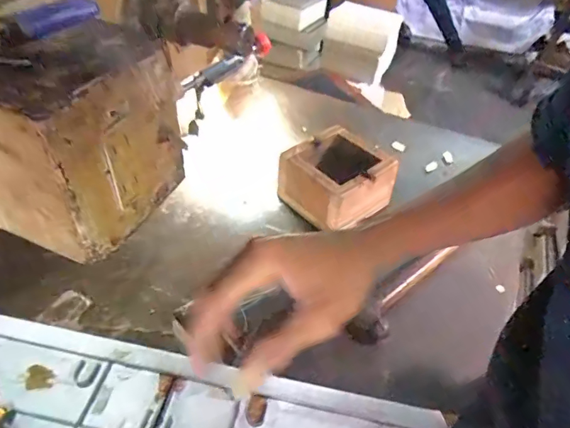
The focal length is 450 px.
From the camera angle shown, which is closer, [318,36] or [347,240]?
[347,240]

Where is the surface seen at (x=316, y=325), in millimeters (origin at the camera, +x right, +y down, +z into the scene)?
(20, 71, 286)

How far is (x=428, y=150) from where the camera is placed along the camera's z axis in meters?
0.833

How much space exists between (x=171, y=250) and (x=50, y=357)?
187 millimetres

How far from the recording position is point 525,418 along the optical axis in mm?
329

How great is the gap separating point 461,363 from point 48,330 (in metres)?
0.458

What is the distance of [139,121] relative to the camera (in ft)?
1.051

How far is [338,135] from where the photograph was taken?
0.665m

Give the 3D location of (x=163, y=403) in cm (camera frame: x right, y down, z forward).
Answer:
(-11.5, 18.0, 42.8)

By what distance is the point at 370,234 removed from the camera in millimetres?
317

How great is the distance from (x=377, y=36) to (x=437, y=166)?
1.131m

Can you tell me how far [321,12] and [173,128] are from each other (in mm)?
1605

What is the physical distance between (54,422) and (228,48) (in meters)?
0.478

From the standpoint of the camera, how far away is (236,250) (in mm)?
605

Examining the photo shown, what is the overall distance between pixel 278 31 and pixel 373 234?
5.064 feet

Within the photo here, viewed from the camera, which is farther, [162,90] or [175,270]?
[175,270]

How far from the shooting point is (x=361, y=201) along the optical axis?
1.982 ft

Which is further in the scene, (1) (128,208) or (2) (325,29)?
(2) (325,29)

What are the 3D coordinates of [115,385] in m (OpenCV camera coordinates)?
(-0.164, 0.166, 0.437)

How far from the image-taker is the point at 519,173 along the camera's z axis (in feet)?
1.140

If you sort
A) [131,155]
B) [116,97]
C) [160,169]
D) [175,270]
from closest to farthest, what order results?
[116,97], [131,155], [160,169], [175,270]

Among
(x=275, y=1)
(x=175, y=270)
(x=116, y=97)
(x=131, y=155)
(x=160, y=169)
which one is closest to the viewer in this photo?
(x=116, y=97)

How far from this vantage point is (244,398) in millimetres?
425
